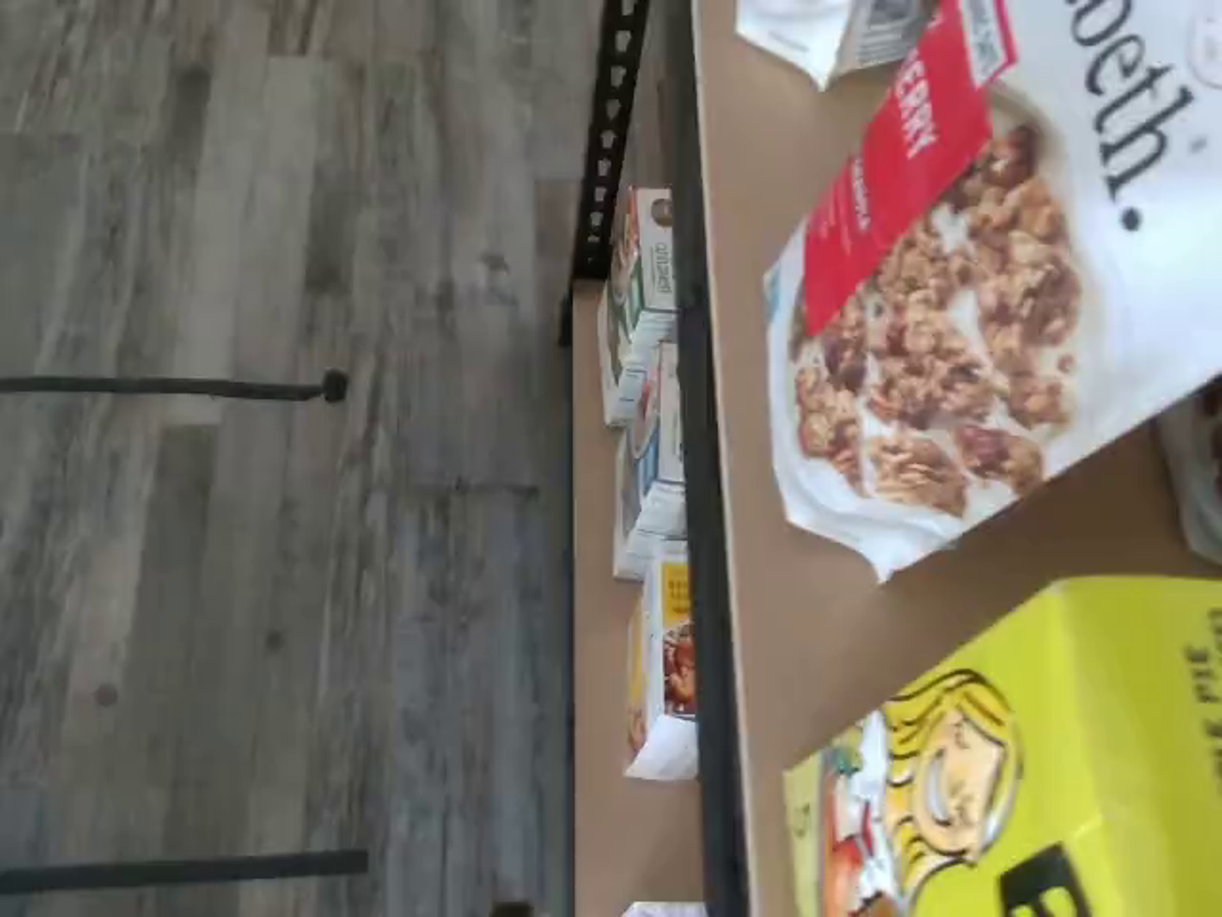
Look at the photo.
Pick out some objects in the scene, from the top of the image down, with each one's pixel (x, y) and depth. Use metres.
white granola bag: [1014, 268], 0.255 m
small white food box: [638, 300], 0.925 m
small white food box: [650, 455], 0.890 m
small white food box: [661, 705], 0.791 m
yellow cardboard box: [1064, 761], 0.181 m

